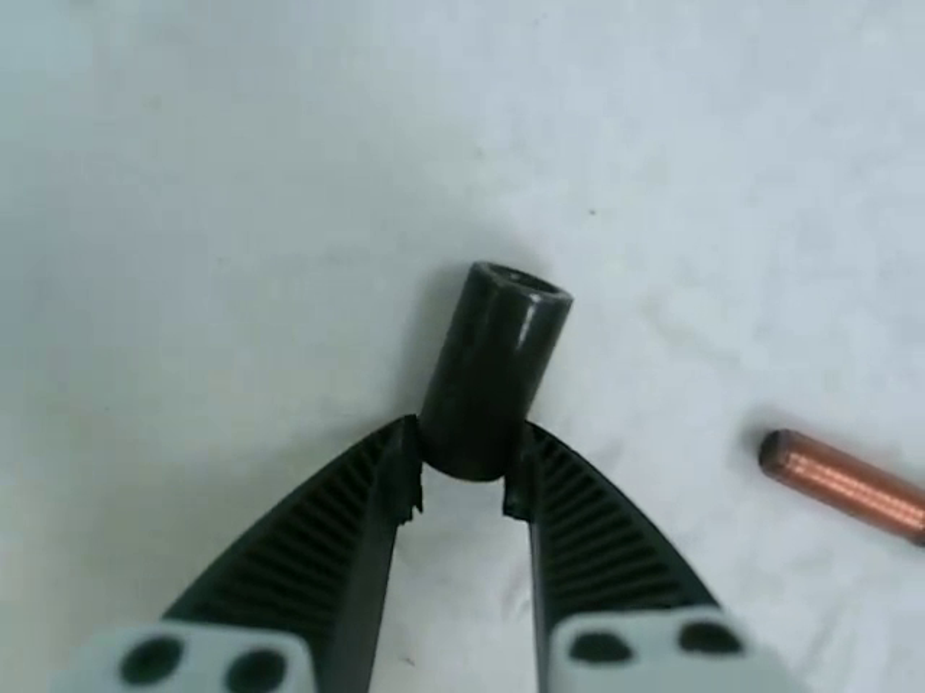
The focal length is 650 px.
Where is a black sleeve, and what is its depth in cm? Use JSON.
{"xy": [495, 368], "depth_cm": 11.8}
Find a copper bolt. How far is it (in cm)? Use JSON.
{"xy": [846, 487], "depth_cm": 12.9}
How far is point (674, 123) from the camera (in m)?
0.123
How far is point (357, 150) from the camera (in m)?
0.126
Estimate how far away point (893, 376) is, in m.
0.133
